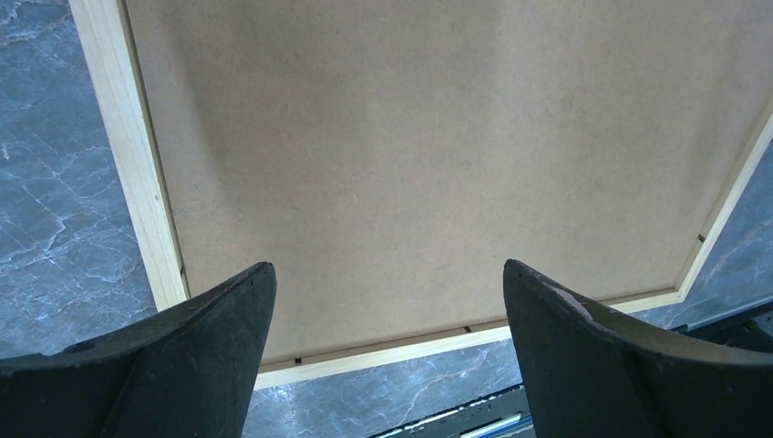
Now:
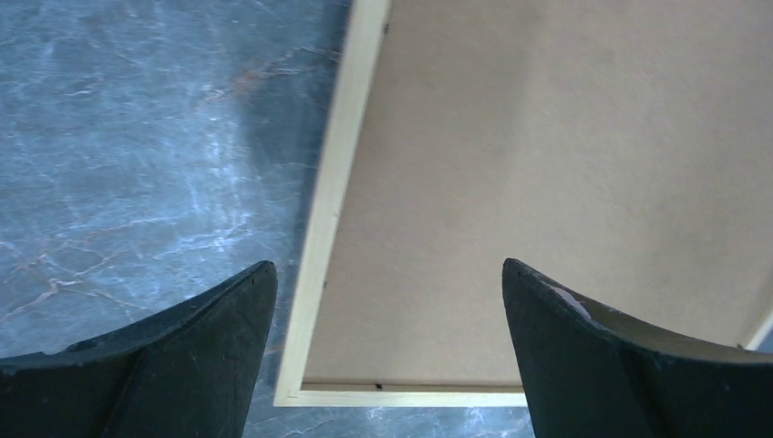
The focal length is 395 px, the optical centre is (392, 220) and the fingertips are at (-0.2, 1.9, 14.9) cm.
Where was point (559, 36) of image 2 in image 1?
out of view
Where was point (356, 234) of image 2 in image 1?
[199, 212]
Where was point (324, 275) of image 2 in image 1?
[178, 264]
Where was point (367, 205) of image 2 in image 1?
[197, 178]
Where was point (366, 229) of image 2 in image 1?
[209, 205]
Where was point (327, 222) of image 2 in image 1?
[151, 207]
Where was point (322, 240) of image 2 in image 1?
[155, 228]
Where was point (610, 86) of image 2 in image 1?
out of view
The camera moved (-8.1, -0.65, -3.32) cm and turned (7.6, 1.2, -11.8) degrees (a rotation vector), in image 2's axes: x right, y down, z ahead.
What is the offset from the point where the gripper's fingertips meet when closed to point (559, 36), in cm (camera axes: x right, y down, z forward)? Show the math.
Match in image 1: out of view, so can't triangulate
Depth ≈ 20.5 cm
Right of the camera = (x − centre x) × depth / focal length = (559 − 392) × 20.5 / 395 = 8.7 cm
Down from the camera = (y − centre y) × depth / focal length = (36 − 220) × 20.5 / 395 = -9.5 cm
From the fingertips = (right, down, depth) − fingertips = (8.7, -9.5, 20.5) − (-0.2, 1.9, 14.9) = (8.9, -11.4, 5.6) cm
Would the fingertips close on that exact spot? no
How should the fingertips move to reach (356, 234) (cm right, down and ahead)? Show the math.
Match in image 1: (199, 212)
Lens distortion: small
Without the rotation = (199, 212) rotated by (-7.6, -1.2, 11.8) degrees = (189, 224)
Shift in x = 189 − 356 = -167 px
Pixels from centre = 189 − 392 = -203 px
Depth = (focal length × move right − pixels from centre × move ahead) / shift = (395 × (-8.1) − (-203) × (-3.32)) / (-167) = (-3199.5 − 673.96) / (-167) = -3873.46 / (-167) = 23.2 cm
Right of the camera = (x − centre x) × depth / focal length = (356 − 392) × 23.2 / 395 = -2.1 cm
Down from the camera = (y − centre y) × depth / focal length = (234 − 220) × 23.2 / 395 = 0.8 cm
From the fingertips = (right, down, depth) − fingertips = (-2.1, 0.8, 23.2) − (-0.2, 1.9, 14.9) = (-1.9, -1.1, 8.3) cm
Would the fingertips close on that exact spot? no
